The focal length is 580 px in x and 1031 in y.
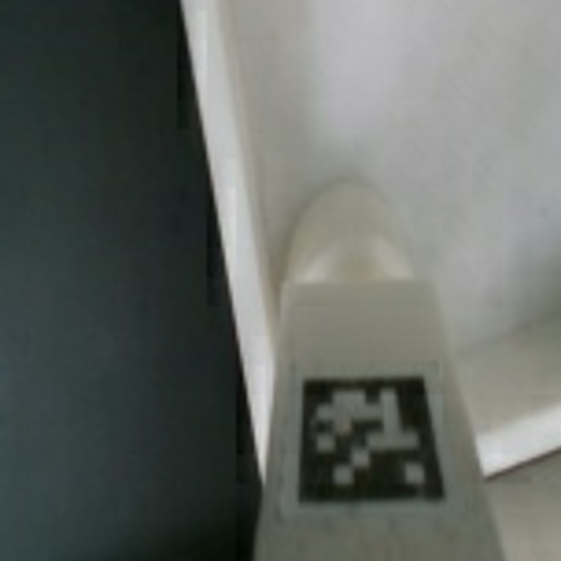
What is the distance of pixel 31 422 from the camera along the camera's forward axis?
0.167m

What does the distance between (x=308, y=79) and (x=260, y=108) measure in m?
0.013

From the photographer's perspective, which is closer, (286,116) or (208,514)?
(286,116)

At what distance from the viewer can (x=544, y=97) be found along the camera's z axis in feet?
0.486

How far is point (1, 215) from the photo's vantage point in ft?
0.509

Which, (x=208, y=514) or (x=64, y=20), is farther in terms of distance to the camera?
(x=208, y=514)

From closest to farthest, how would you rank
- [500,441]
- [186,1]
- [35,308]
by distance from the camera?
[186,1]
[500,441]
[35,308]

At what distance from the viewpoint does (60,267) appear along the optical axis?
6.22 inches

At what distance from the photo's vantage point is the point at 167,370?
16.4cm

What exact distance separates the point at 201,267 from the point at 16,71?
0.167 feet

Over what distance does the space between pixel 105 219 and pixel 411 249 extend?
8.0cm

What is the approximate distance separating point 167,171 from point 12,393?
0.182 ft

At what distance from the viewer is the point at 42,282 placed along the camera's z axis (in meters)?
0.159

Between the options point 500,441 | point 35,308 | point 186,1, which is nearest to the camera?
point 186,1

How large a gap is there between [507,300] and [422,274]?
25 mm

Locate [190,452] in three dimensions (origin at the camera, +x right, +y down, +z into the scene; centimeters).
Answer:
(-2.6, 2.8, 17.0)

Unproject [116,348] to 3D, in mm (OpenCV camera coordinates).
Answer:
(-44, 10, 163)

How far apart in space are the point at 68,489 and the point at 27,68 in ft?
0.218

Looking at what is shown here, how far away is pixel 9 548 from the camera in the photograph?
17.4 centimetres

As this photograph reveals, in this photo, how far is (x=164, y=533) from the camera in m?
0.175

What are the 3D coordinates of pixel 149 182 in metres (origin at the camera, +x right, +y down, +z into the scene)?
(-0.033, -0.014, 0.154)

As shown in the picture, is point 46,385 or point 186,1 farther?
point 46,385

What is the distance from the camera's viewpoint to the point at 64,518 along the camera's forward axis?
173 millimetres
